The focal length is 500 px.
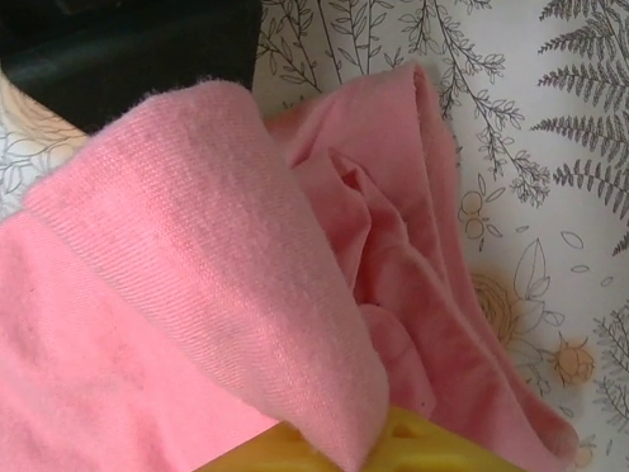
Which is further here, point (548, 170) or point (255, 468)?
point (548, 170)

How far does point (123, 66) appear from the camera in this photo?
0.116 metres

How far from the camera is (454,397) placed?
0.169 m

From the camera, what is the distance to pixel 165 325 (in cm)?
7.1

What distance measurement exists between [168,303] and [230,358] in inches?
0.46

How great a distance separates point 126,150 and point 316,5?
0.455 feet

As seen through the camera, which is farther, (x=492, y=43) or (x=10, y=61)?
(x=492, y=43)

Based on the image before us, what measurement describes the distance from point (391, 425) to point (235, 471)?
0.089 ft

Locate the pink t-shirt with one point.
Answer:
(162, 324)

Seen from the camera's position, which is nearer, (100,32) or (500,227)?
(100,32)

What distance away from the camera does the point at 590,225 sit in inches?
8.08

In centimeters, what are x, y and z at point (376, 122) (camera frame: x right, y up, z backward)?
(2.1, 3.9, -17.1)

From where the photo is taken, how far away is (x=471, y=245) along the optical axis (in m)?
0.198

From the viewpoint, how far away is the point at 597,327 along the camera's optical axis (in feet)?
0.691

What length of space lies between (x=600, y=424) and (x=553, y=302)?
6.5cm

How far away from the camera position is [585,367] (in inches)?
8.32

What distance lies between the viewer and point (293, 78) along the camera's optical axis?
0.181m

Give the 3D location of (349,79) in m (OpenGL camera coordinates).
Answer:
(0.013, 0.058, -0.184)
